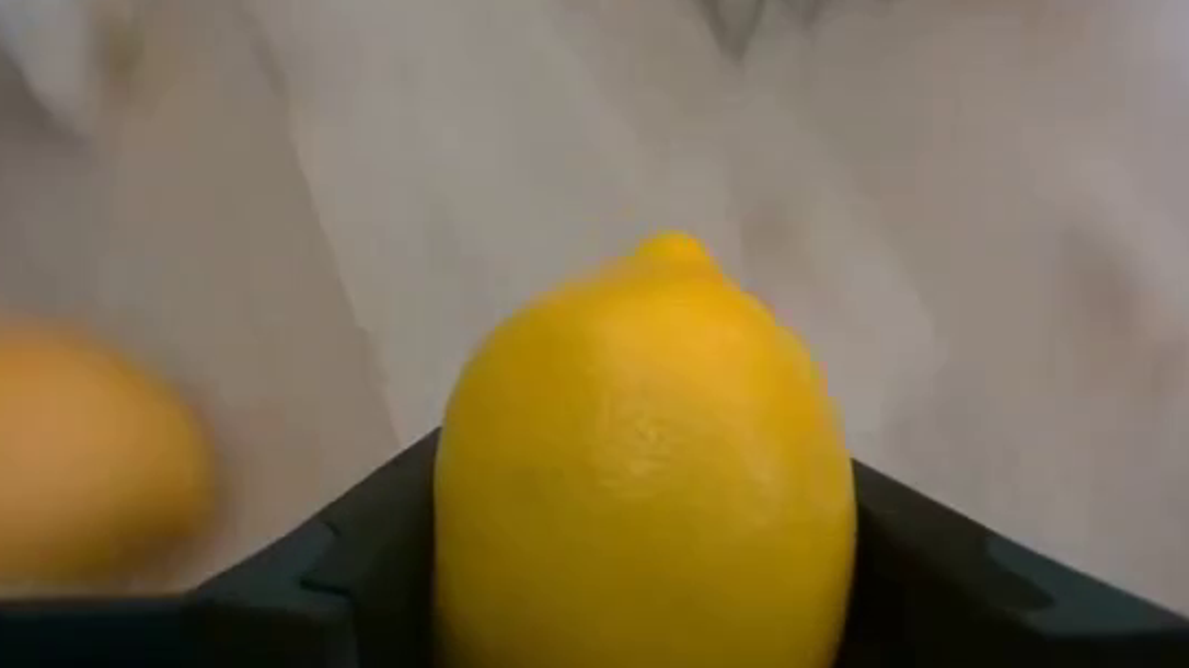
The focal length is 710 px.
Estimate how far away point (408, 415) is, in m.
0.187
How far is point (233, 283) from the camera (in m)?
0.209
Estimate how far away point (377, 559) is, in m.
0.066
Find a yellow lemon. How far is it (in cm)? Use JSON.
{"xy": [642, 491], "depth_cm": 6.7}
